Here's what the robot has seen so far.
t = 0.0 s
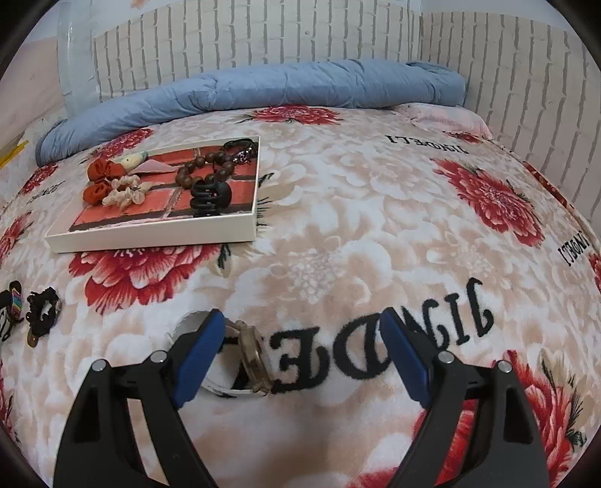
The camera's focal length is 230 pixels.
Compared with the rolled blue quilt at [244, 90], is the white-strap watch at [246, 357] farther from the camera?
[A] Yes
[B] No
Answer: B
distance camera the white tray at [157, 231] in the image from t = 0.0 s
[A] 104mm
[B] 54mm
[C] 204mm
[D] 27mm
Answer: C
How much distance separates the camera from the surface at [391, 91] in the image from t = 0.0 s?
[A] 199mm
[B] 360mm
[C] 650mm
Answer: C
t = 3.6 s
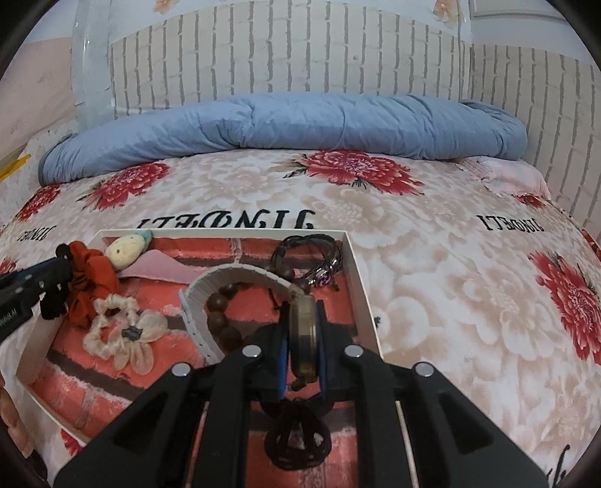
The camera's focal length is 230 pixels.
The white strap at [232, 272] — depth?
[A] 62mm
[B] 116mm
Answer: B
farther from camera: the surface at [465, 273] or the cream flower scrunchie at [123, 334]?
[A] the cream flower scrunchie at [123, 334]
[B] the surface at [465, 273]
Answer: B
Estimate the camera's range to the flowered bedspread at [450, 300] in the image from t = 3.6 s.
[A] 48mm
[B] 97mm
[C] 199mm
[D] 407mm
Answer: C
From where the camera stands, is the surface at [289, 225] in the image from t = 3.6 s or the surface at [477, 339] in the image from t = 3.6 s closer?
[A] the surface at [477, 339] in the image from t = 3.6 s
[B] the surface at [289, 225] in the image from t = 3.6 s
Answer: A
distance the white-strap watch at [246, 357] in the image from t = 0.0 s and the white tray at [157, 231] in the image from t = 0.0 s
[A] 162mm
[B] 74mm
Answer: A
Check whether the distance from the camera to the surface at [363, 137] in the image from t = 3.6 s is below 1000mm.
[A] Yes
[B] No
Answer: A
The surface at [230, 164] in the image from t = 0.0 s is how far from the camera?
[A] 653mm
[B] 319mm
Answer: B
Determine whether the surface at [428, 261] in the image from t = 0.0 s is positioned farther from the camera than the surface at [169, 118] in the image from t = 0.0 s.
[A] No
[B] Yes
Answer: A
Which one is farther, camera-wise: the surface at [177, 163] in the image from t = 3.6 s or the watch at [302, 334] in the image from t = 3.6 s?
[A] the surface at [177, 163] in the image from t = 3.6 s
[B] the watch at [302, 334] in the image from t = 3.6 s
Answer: A
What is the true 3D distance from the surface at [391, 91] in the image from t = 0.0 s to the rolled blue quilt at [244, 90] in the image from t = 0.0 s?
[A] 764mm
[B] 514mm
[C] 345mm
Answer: B
